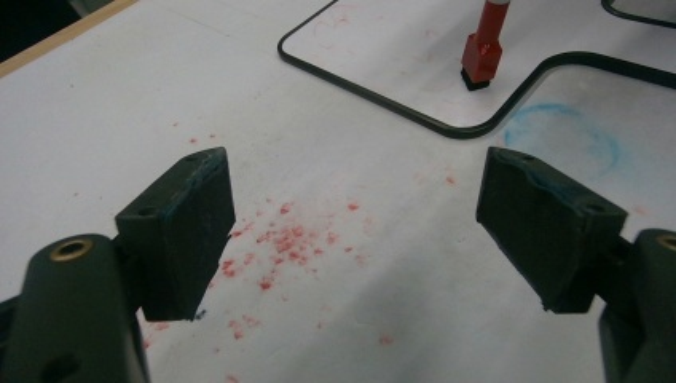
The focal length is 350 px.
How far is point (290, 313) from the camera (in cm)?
13.6
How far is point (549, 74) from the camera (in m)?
0.182
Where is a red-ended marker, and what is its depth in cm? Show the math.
Location: (482, 53)
Edges: (467, 39), (501, 48)
Span in the image = √((501 - 467)² + (48 - 39)²) = 35 px
Real span ≈ 1.8 cm
Distance = focal length × real span / span in the image = 350 × 1.8 / 35 = 18.0 cm
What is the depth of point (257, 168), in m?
0.184
